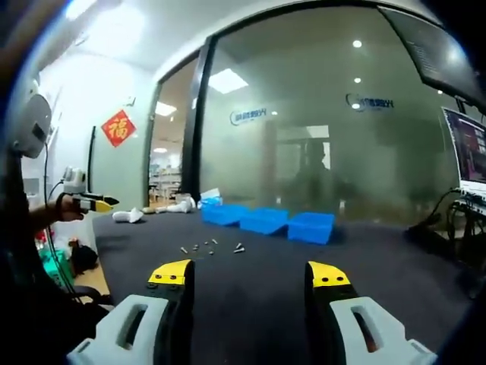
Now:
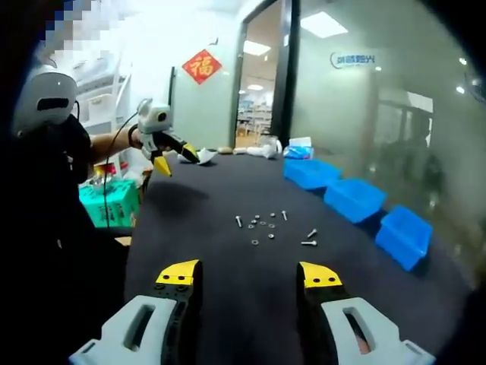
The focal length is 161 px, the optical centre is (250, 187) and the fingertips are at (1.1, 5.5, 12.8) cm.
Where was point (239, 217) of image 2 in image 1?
[184, 248]
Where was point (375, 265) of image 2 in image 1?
[291, 251]
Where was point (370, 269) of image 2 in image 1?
[288, 254]
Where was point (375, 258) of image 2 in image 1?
[291, 248]
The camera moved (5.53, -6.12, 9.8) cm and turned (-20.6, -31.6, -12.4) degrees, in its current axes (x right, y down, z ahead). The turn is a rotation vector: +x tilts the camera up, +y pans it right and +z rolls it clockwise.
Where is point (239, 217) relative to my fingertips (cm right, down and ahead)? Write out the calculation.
Match in image 1: (184, 248)
Lens distortion: too large to triangulate
Depth ≈ 28.9 cm
Right of the camera = (x - centre x) × depth / focal length = (239 - 250) × 28.9 / 161 = -2.0 cm
Down from the camera = (y - centre y) × depth / focal length = (217 - 187) × 28.9 / 161 = 5.4 cm
Offset = (right, down, depth) - fingertips = (-2.0, 5.4, 28.9) - (1.1, 5.5, 12.8) = (-3.1, -0.1, 16.1) cm
Would the fingertips close on that exact spot? no
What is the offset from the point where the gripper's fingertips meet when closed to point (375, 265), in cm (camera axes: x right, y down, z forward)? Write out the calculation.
Match in image 1: (291, 251)
Lens distortion: too large to triangulate
Depth ≈ 18.5 cm
Right of the camera ≈ 20.9 cm
Down from the camera ≈ 12.9 cm
Offset = (right, down, depth) - fingertips = (20.9, 12.9, 18.5) - (1.1, 5.5, 12.8) = (19.8, 7.4, 5.7) cm
Would the fingertips close on that exact spot? no
